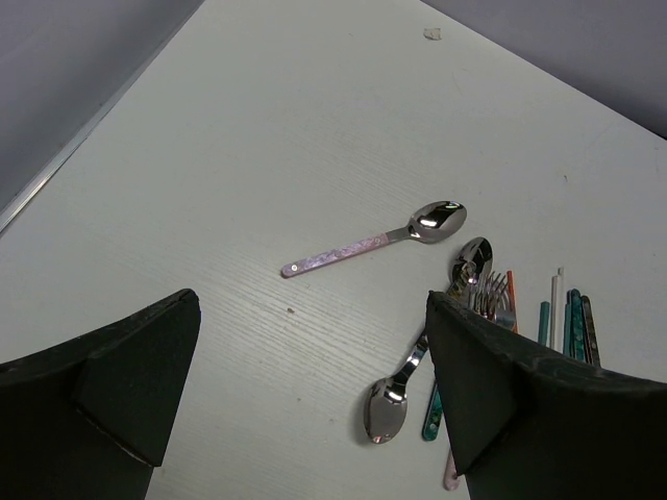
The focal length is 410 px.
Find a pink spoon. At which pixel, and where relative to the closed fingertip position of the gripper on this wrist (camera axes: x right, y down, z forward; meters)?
(370,245), offset (0.051, -0.026, 0.271)

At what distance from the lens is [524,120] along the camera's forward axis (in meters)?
0.548

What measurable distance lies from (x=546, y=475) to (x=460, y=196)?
43.7cm

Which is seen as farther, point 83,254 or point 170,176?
point 170,176

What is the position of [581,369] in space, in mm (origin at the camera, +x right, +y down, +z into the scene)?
(49, 22, 78)

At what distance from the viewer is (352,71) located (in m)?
0.503

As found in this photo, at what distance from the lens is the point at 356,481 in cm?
34.8

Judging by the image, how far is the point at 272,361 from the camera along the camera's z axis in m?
0.365

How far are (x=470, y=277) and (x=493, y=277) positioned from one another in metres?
0.043

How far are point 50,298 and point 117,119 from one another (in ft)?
0.613

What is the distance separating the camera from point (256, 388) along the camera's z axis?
0.354 m

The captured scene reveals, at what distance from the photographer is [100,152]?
1.284ft

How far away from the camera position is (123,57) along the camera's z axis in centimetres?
43.4

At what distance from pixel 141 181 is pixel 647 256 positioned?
0.607 meters

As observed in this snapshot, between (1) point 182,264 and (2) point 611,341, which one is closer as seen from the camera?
(1) point 182,264

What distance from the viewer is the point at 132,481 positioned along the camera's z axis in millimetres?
99

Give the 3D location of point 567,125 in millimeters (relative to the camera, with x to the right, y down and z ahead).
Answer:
(338, -179, 565)

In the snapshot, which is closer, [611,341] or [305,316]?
[305,316]
